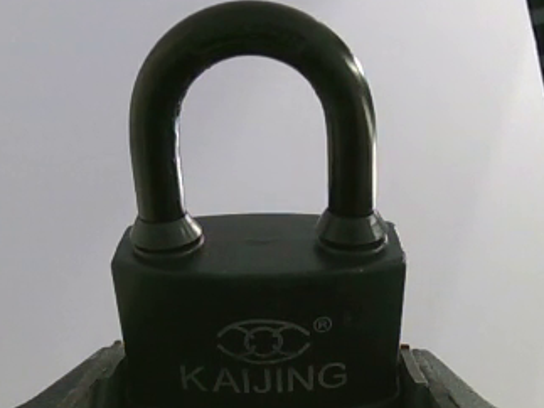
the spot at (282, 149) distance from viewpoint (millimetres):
738
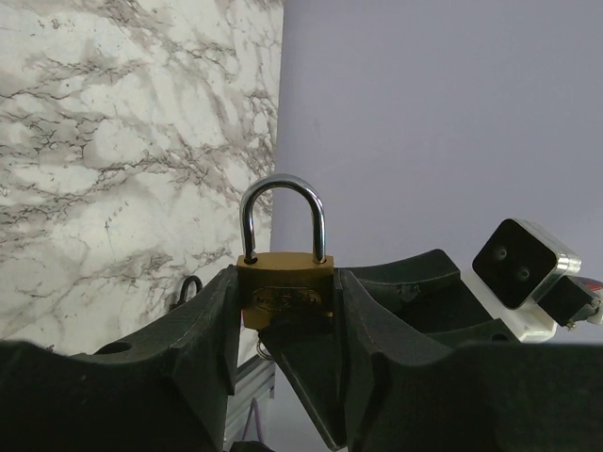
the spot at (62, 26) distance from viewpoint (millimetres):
311
